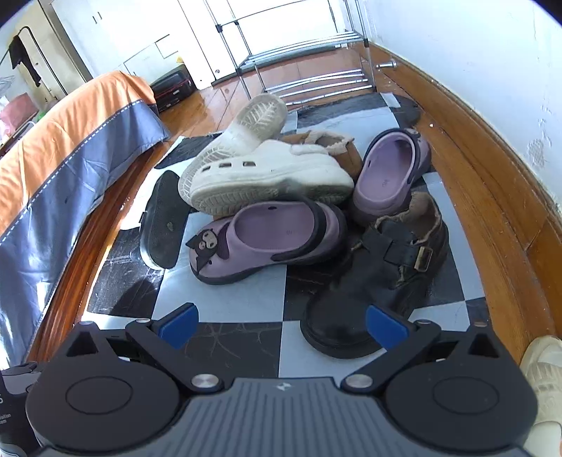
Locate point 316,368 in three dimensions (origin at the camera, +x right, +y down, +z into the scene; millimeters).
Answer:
(45, 168, 318)

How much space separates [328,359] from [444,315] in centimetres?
17.0

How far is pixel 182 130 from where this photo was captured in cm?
103.5

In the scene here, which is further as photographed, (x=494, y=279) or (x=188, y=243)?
(x=188, y=243)

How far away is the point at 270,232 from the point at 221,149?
0.191m

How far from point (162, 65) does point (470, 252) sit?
2.460 meters

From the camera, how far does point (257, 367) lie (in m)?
0.342

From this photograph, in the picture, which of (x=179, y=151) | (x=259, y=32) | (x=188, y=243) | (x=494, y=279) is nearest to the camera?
(x=494, y=279)

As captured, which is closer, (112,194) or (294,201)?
(294,201)

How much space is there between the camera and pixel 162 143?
39.59 inches

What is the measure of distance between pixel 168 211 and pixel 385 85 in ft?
2.602

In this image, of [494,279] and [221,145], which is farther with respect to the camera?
[221,145]

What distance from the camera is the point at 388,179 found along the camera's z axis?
40.5cm

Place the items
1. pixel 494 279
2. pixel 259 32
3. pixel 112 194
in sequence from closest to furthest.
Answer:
pixel 494 279
pixel 112 194
pixel 259 32

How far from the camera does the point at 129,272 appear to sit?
0.556 metres

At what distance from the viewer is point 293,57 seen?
4.215ft

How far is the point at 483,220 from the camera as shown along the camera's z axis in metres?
0.352

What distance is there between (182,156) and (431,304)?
84.2cm

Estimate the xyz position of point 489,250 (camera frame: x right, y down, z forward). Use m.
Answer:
(0.328, 0.014, 0.320)

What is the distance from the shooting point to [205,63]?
1331mm

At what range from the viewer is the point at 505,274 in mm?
288

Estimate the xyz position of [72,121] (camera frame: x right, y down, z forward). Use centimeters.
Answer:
(-63.1, -36.0, 53.6)

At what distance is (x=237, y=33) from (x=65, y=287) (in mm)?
1554
